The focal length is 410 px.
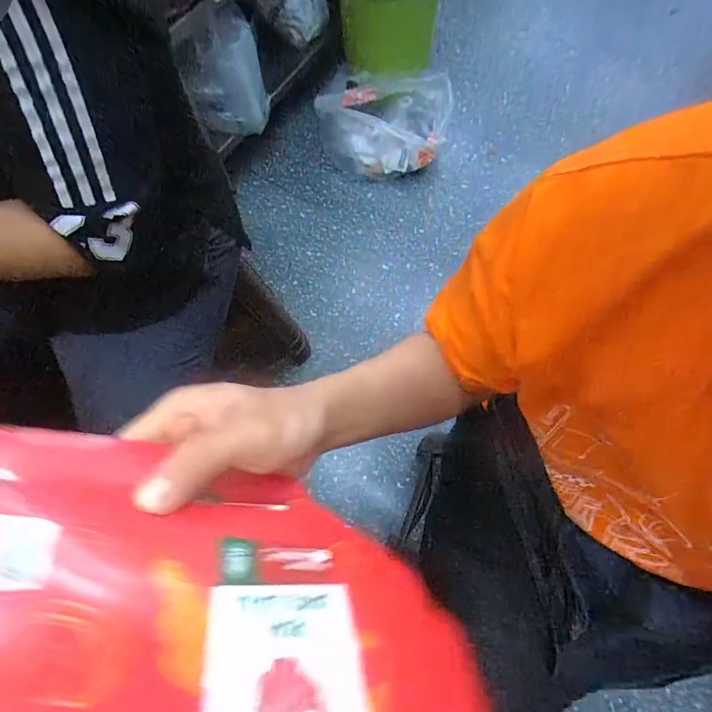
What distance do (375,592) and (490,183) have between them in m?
1.49

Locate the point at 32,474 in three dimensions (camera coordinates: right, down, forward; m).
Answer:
(-0.136, 0.050, 0.173)

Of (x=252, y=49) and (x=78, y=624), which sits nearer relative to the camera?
(x=78, y=624)

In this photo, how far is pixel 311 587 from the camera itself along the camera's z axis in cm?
20.3

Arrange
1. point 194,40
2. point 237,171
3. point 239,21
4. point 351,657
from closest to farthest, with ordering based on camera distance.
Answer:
point 351,657
point 194,40
point 239,21
point 237,171

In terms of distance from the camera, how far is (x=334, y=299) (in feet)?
4.61

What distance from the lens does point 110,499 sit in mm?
185

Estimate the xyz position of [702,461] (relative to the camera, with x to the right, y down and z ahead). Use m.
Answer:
(0.194, 0.059, 0.232)

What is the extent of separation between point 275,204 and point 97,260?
114.8cm

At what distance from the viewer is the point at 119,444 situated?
0.665 ft

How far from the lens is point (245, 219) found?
1486 millimetres

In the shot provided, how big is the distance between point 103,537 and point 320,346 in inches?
46.34

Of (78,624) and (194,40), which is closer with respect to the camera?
(78,624)

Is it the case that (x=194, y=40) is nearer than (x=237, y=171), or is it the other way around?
(x=194, y=40)

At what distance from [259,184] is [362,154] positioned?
1.314 feet

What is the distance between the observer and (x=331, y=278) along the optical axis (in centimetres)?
142.8

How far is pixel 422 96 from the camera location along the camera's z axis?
132.0cm

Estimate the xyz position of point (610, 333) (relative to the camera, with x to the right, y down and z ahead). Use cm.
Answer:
(13.6, -1.2, 22.0)

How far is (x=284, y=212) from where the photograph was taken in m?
1.50

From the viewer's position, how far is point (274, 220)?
149.7cm

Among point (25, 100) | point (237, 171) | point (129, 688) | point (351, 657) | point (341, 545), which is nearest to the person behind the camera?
point (129, 688)

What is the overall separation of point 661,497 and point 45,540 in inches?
13.52

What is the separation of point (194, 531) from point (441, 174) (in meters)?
1.50
